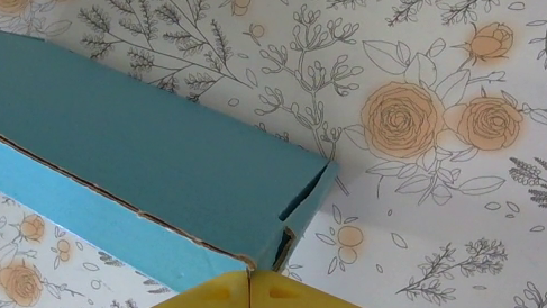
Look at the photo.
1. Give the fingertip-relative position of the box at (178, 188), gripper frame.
left: 0.018 m / up: 0.006 m / forward: 0.031 m
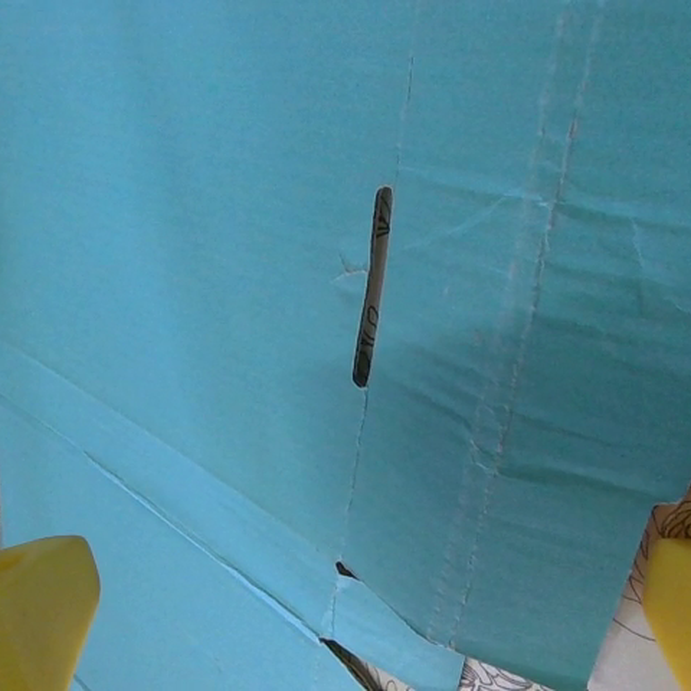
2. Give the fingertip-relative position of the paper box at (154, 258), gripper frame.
left: 0.060 m / up: 0.027 m / forward: 0.084 m
